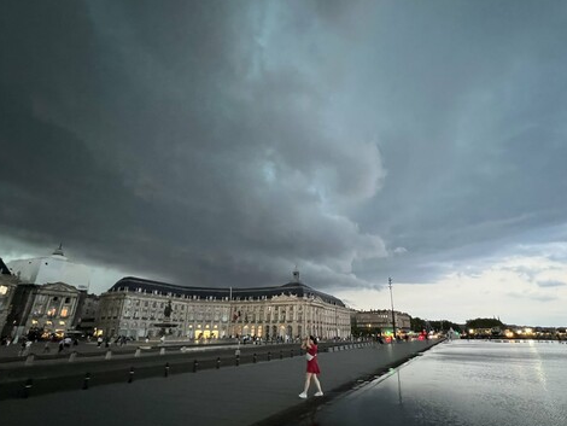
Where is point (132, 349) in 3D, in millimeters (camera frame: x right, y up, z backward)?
(-23526, -22034, -52404)

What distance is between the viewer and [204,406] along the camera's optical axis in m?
11.5

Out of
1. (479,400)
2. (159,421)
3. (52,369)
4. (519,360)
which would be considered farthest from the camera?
(519,360)

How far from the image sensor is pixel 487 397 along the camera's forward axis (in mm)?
12725

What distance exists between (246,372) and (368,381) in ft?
28.5

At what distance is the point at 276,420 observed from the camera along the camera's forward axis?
9488mm

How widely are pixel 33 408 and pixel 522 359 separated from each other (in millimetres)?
45173

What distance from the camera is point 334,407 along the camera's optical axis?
11.2 metres

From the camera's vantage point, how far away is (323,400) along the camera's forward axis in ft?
40.5

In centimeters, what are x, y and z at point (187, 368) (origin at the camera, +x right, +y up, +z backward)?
(-703, -1190, -2441)

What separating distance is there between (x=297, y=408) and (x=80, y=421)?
21.8 ft

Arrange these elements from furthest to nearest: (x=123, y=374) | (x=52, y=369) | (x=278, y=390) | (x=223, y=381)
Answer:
(x=52, y=369) → (x=123, y=374) → (x=223, y=381) → (x=278, y=390)

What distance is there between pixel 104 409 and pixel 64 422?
1788 mm

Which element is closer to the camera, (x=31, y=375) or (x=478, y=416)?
(x=478, y=416)

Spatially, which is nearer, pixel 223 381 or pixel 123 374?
pixel 223 381

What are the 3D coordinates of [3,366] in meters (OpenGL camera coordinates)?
(-21.91, -12.37, -27.09)

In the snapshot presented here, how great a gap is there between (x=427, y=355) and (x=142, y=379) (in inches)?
1442

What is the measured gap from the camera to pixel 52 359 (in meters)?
34.0

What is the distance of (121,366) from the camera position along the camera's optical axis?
28.2m

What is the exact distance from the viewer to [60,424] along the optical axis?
380 inches

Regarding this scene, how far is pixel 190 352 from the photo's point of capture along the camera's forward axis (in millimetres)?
44617

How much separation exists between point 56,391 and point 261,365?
1504 cm

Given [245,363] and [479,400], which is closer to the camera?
[479,400]
